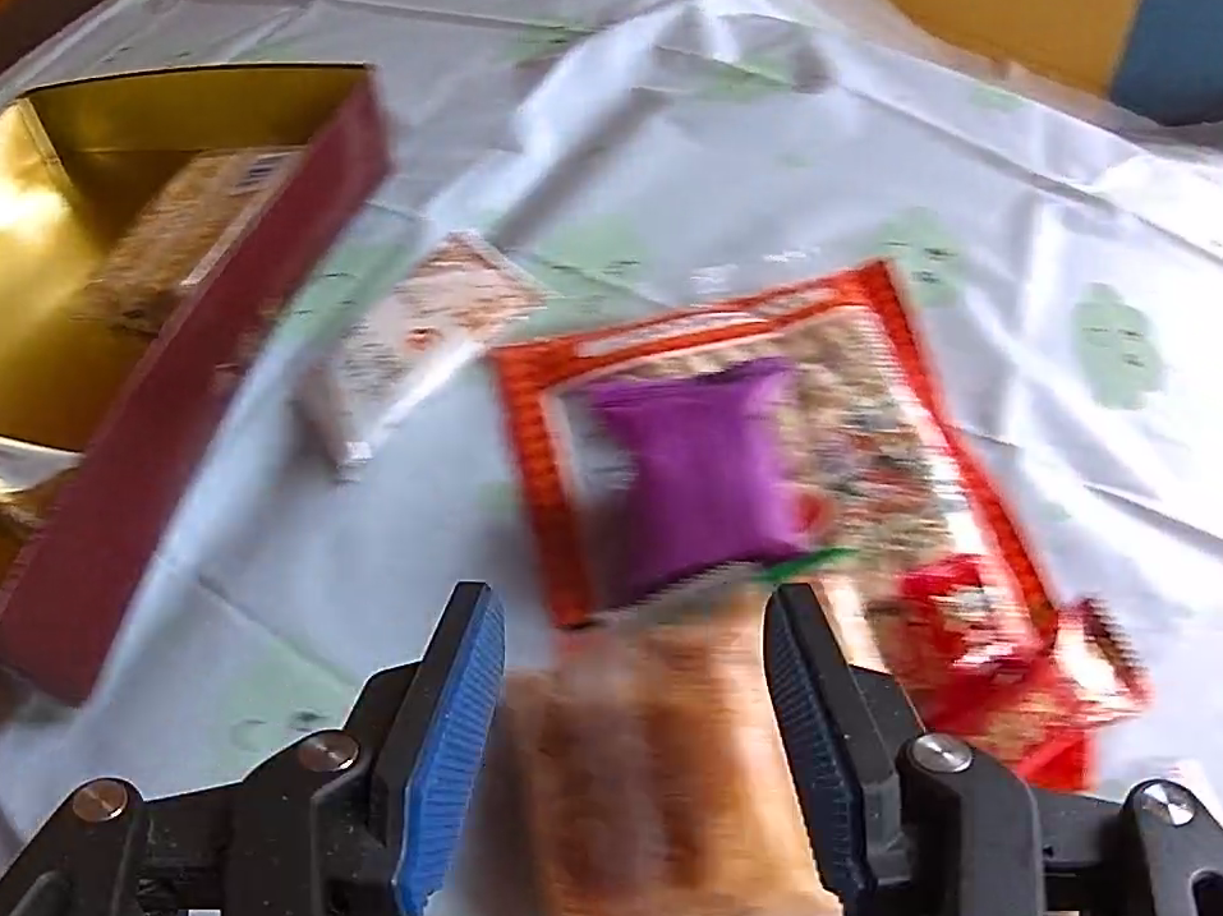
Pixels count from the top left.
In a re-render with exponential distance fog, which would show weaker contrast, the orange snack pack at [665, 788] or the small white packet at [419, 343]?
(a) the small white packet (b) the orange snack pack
a
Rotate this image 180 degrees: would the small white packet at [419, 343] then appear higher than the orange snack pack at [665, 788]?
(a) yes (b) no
b
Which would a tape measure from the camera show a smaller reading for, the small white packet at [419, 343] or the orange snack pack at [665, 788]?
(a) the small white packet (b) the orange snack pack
b
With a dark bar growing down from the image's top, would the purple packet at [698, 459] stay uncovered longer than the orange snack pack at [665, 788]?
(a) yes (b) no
b
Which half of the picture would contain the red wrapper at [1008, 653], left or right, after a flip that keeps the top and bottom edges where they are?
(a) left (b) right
a
